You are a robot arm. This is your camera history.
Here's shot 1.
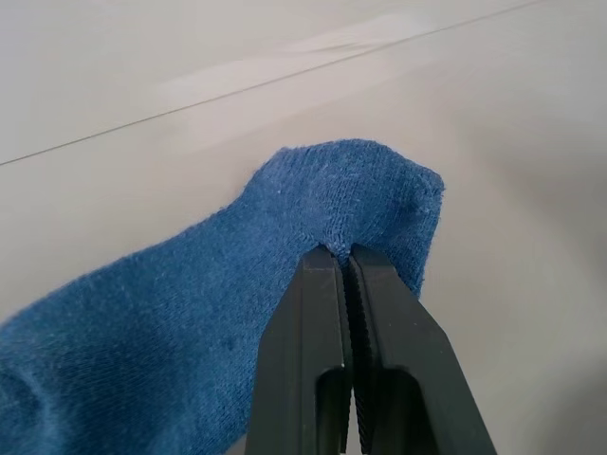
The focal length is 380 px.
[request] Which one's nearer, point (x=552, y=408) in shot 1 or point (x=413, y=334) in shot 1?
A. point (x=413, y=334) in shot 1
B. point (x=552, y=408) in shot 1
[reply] A
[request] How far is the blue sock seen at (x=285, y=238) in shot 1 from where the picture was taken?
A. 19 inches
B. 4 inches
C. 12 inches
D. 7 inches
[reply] B
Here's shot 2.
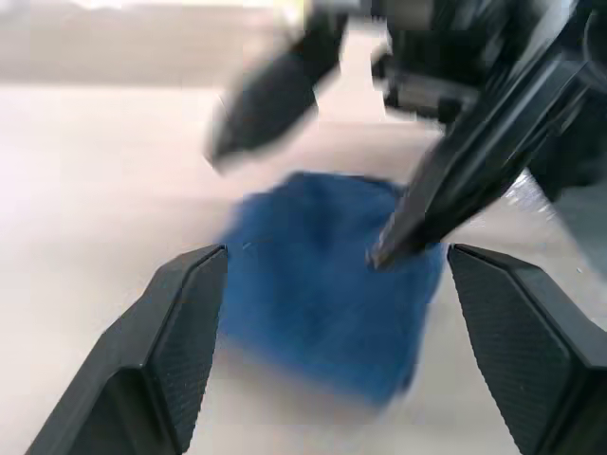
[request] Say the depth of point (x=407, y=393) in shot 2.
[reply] 5 inches
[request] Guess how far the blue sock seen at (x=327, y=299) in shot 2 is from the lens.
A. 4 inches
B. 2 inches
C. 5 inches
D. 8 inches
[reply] C
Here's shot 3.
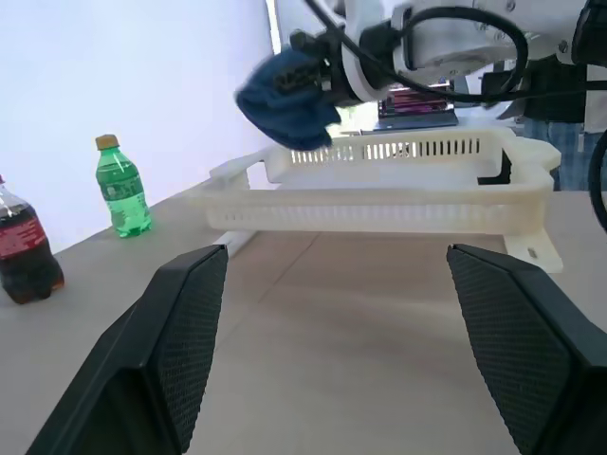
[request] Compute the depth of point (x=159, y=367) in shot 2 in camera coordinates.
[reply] 2 inches
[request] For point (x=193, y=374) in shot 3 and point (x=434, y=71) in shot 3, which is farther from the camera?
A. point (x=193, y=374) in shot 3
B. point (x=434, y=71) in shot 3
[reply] B
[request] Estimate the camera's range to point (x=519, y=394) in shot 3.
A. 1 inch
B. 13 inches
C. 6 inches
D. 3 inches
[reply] D
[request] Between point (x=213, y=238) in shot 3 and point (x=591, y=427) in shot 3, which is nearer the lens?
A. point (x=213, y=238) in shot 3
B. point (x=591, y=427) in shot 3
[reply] B
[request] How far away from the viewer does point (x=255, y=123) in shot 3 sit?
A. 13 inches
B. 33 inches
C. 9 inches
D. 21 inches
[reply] A
